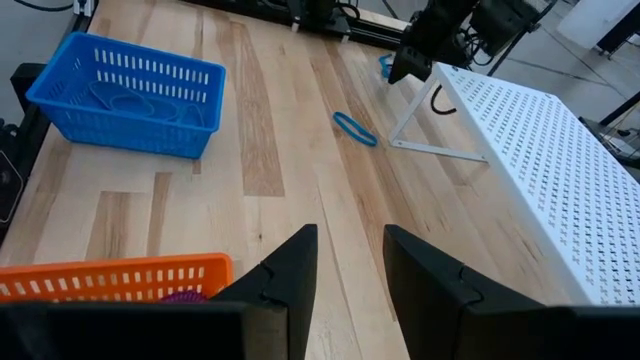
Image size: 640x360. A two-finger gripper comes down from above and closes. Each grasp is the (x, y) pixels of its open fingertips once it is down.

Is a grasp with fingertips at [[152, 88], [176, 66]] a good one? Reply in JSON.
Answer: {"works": true}

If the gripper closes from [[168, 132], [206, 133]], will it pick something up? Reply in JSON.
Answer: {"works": false, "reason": "too_narrow"}

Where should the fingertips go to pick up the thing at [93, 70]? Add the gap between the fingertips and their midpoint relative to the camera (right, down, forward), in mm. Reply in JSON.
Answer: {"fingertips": [[199, 116], [232, 116]], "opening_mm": 37, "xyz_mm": [-118, -74, 369]}

